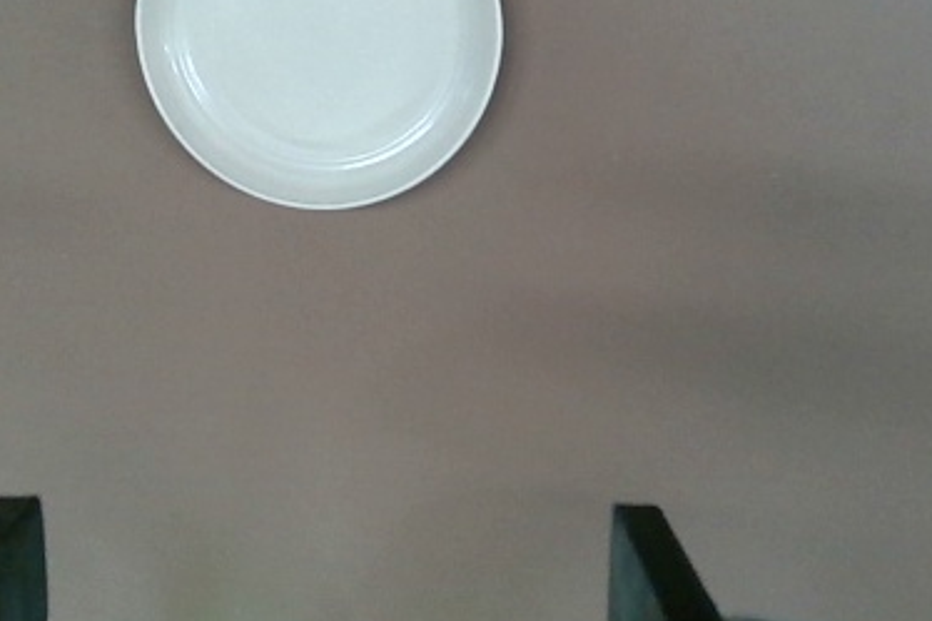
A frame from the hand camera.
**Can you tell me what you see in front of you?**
I see a round, pale plate partly cut off at the top of the view, on a plain brownish-grey surface, with two dark gripper fingers at the bottom edge.

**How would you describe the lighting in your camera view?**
The lighting is soft and rather dim, with faint shadows across the surface.

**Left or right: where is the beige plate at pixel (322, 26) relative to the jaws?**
left

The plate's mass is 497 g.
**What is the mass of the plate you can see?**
497 g

